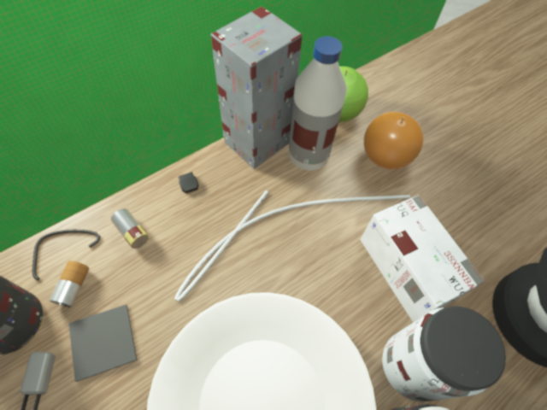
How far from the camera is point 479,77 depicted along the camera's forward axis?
0.687 metres

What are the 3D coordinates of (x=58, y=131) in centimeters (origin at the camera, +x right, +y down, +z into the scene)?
(-45.0, -15.5, 81.5)

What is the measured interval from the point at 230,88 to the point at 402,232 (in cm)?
26.9

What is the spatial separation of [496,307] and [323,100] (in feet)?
1.069

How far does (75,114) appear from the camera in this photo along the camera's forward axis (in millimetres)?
811

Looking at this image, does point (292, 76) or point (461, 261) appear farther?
point (292, 76)

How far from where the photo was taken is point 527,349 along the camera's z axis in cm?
43.9

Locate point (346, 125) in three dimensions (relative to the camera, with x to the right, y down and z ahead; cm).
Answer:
(11.7, -12.7, 62.3)

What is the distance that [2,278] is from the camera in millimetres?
401

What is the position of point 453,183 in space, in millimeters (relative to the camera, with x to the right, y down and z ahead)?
(266, -32, 575)

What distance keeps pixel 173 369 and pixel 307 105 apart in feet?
1.104

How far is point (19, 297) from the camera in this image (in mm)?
417

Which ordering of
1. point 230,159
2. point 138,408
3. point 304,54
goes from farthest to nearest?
point 304,54, point 230,159, point 138,408

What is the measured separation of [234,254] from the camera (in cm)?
50.9

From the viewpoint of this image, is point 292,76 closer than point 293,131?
Yes

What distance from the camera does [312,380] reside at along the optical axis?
1.424 ft

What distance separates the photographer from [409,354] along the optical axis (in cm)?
36.3

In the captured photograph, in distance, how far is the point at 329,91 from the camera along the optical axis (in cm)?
45.2

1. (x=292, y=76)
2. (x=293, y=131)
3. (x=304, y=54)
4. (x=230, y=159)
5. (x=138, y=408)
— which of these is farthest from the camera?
(x=304, y=54)

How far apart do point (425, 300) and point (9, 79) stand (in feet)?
2.457

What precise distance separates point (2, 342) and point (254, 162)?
0.363 m

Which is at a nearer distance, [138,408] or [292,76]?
[138,408]

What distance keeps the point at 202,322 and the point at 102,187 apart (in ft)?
2.323
